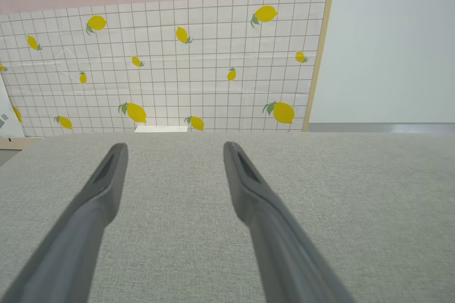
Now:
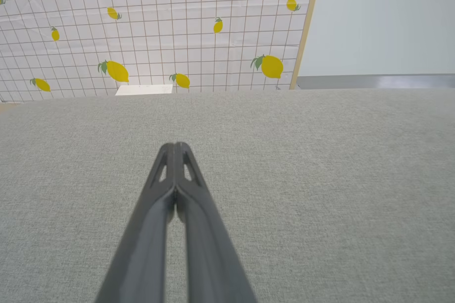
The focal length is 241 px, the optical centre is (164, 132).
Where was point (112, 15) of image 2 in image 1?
[136, 63]
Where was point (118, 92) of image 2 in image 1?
[137, 131]
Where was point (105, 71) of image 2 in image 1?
[124, 111]
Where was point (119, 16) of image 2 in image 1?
[141, 64]
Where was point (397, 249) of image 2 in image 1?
[415, 278]
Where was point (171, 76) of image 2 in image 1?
[186, 119]
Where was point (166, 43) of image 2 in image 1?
[183, 88]
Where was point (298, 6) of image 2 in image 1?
[306, 58]
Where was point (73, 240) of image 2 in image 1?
[102, 258]
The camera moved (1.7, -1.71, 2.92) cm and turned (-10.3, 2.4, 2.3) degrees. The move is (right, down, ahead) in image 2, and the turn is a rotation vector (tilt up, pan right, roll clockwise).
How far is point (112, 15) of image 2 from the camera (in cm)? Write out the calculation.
In image 1: (136, 63)
Lens distortion: small
With the camera's turn undone = (136, 63) rotated by (10.3, -2.4, -2.3) degrees = (119, 14)
Shift in x = 119 - 112 = 7 px, too small to triangulate
Depth by eye ~ 82.4 cm
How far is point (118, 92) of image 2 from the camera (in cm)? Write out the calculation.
In image 1: (137, 131)
Lens distortion: small
With the camera's turn undone = (137, 131) rotated by (10.3, -2.4, -2.3) degrees = (125, 88)
Shift in x = 125 - 118 = 7 px, too small to triangulate
Depth by eye ~ 96.9 cm
